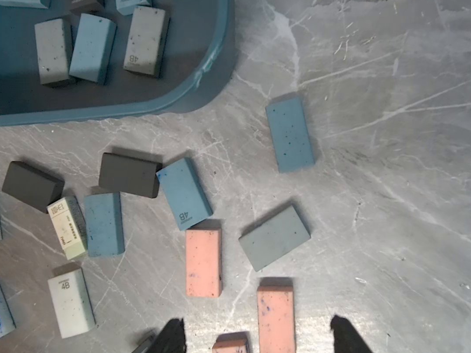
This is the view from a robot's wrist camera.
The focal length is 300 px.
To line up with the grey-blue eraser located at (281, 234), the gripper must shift right.
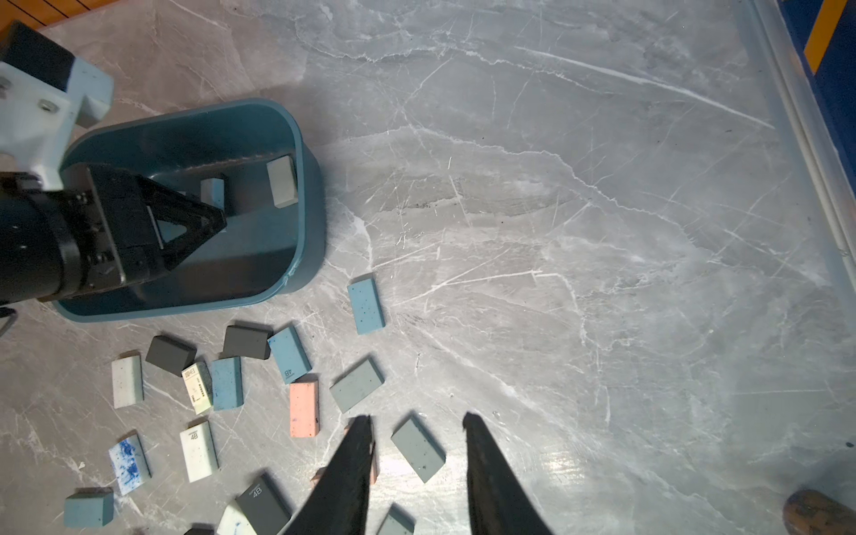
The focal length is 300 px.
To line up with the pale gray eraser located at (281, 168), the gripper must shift left.
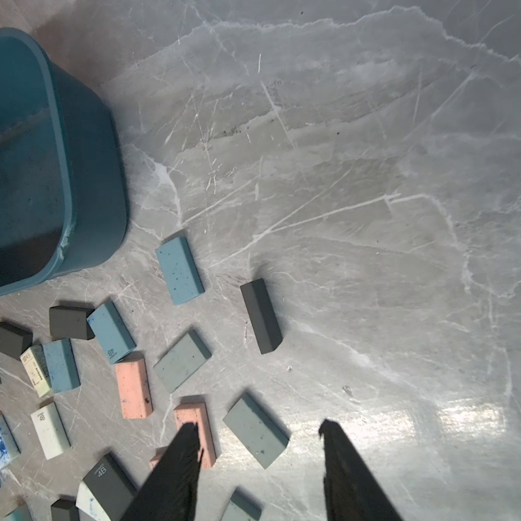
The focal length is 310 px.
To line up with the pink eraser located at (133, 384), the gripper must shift left.
